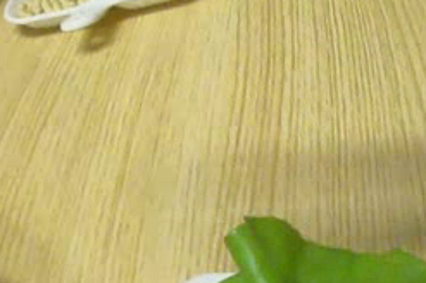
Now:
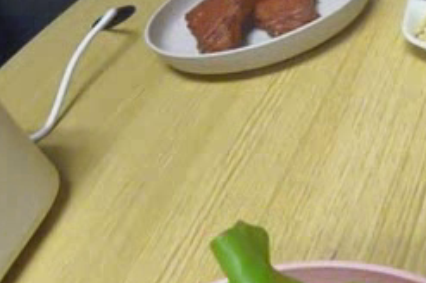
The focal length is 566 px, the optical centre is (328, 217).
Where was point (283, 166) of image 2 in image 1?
out of view
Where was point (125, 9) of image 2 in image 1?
out of view
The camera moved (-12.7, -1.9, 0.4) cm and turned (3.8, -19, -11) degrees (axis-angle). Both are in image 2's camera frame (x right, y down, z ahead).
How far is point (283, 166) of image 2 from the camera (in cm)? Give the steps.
Match in image 1: out of view, so can't triangulate
Estimated depth ≈ 33.2 cm
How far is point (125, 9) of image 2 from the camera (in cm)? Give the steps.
Match in image 1: out of view, so can't triangulate
Estimated depth ≈ 58.8 cm
